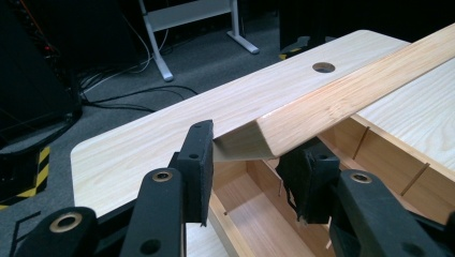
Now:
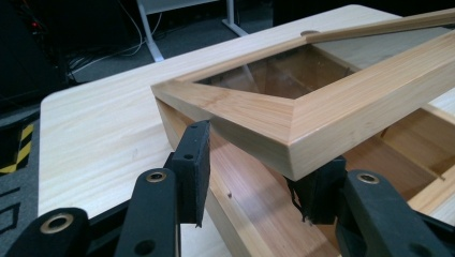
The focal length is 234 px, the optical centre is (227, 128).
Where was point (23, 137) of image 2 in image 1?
[40, 160]
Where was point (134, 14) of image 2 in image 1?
[142, 32]
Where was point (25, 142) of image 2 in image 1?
[43, 165]
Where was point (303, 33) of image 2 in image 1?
[315, 65]
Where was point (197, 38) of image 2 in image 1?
[204, 51]
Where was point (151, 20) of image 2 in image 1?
[158, 37]
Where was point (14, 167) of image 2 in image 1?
[34, 191]
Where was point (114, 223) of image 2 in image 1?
on the gripper
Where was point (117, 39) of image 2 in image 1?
[126, 56]
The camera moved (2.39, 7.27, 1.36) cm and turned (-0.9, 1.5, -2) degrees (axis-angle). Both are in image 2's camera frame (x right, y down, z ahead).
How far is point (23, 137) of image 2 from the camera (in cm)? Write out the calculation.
Match in image 1: (40, 160)
Lens distortion: small
Without the rotation = (40, 160) rotated by (0.9, -1.5, 2) degrees = (29, 150)
Shift in y = 150 - 137 = 13 px
Pixels from centre = 150 - 128 = 22 px
Depth = (focal length · move down - pixels from centre · move ahead) / shift = (234 · 7.27 - 22 · 1.36) / 13 = (1701.18 - 29.92) / 13 = 1671.26 / 13 = 128.6 cm
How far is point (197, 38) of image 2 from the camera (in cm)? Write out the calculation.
Match in image 1: (204, 51)
Lens distortion: small
Without the rotation = (204, 51) rotated by (0.9, -1.5, 2) degrees = (200, 46)
Shift in y = 46 - 38 = 8 px, too small to triangulate
Depth by eye ≈ 210.1 cm
